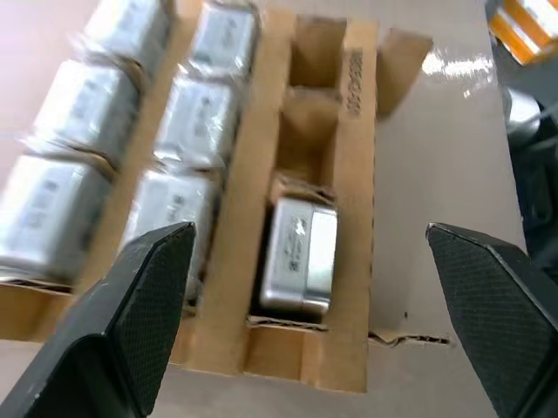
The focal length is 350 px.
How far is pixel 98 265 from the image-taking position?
12.2 cm

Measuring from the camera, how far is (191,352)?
0.367 ft

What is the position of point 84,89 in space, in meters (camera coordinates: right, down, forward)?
(-0.077, -0.048, 0.134)

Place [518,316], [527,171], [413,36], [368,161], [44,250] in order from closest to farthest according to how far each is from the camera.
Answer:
[518,316], [44,250], [368,161], [413,36], [527,171]

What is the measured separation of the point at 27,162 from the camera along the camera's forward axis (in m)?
0.120

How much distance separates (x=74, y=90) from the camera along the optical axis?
133 millimetres

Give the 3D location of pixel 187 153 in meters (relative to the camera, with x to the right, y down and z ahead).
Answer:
(-0.034, -0.021, 0.126)

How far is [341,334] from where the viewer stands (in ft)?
0.385

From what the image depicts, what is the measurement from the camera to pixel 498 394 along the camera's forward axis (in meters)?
0.070

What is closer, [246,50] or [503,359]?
[503,359]

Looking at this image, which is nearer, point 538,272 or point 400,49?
point 538,272

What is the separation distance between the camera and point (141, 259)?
72 millimetres

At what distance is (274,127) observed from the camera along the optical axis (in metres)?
0.152

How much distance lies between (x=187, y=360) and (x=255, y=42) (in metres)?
0.143

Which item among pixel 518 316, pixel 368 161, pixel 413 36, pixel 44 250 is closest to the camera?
pixel 518 316

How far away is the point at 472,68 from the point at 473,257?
201mm

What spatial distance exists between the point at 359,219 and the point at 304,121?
5.4cm

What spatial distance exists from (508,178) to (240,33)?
166 mm

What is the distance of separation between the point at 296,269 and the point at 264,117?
74mm

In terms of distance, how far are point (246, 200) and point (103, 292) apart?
0.077 metres

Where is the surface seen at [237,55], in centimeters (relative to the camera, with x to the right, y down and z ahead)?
(-1.8, -6.8, 14.9)

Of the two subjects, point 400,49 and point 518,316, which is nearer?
point 518,316

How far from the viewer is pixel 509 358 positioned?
0.219 feet
